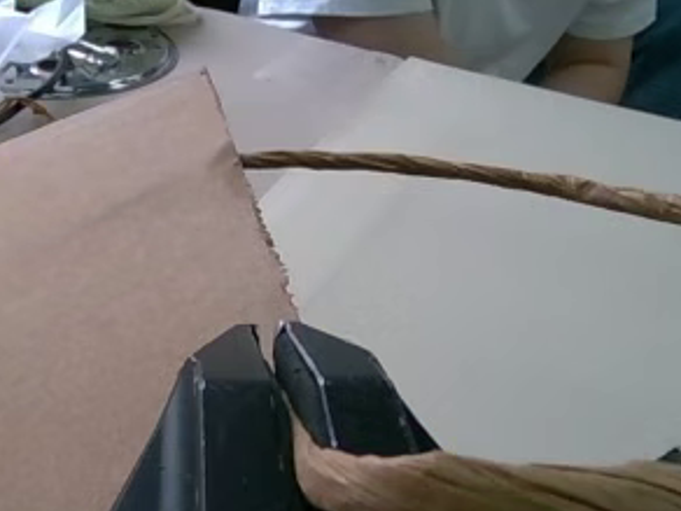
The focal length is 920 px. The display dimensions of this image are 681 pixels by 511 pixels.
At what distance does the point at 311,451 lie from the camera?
0.067 metres

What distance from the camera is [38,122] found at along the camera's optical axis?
53.3 cm

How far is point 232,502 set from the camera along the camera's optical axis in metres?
0.062

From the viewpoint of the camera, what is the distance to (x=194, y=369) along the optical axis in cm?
7.9

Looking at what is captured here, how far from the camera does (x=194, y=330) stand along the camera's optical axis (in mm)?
122

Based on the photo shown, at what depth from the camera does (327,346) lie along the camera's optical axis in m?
0.085

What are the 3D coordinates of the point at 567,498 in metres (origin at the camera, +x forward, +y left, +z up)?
(0.065, -0.016, -0.017)

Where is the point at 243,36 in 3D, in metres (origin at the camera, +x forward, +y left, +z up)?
(0.768, 0.081, 0.183)

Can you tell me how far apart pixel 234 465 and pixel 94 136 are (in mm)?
122

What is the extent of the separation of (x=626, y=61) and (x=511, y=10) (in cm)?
17.7

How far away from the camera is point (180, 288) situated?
13.0 cm

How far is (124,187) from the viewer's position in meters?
0.156

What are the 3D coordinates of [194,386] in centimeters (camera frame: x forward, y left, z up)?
(7.5, 1.2, -1.1)

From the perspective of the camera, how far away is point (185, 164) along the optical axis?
156 millimetres
